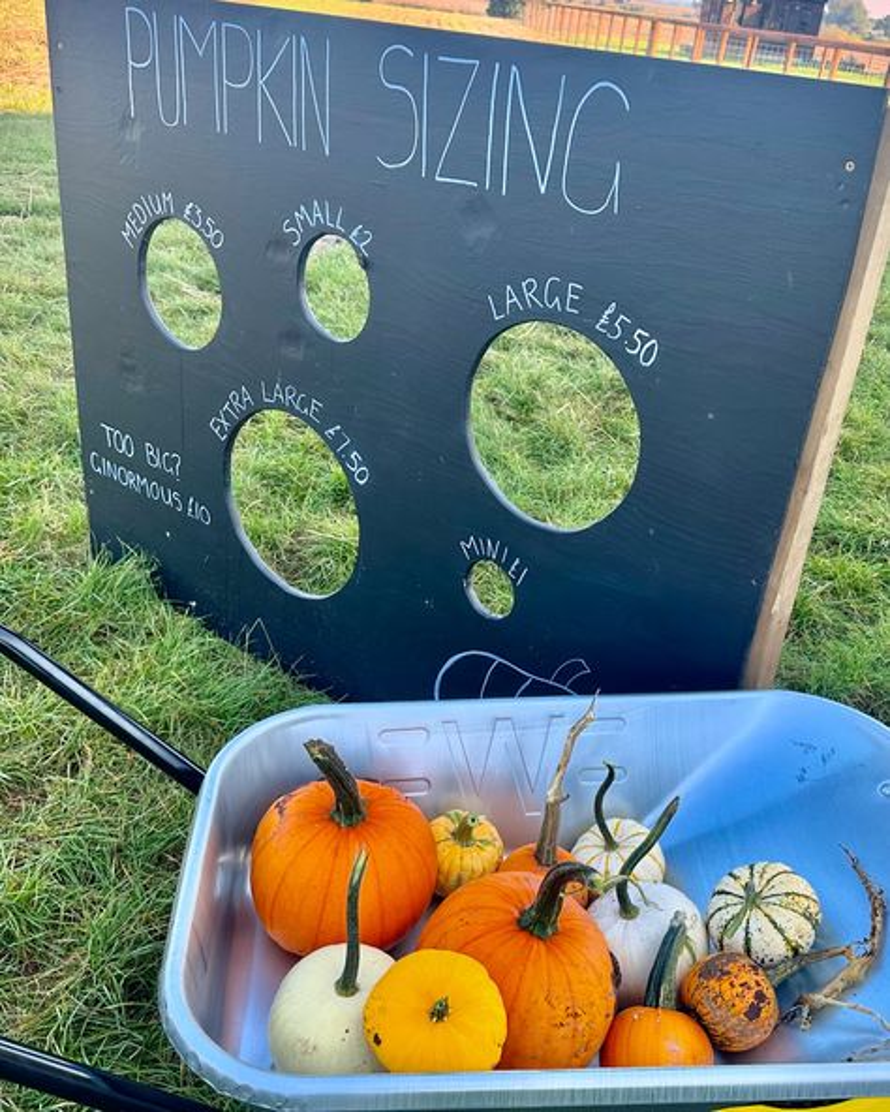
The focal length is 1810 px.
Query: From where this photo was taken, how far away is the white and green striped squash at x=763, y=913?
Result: 74.4 inches or so.
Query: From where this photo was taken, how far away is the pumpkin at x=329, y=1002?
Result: 67.5 inches or so.
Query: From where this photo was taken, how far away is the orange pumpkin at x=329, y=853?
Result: 72.9 inches or so.
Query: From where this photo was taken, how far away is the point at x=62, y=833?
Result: 90.3 inches or so.
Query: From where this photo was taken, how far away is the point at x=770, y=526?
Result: 79.7 inches or so.
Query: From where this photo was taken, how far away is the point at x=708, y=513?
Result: 81.2 inches or so.
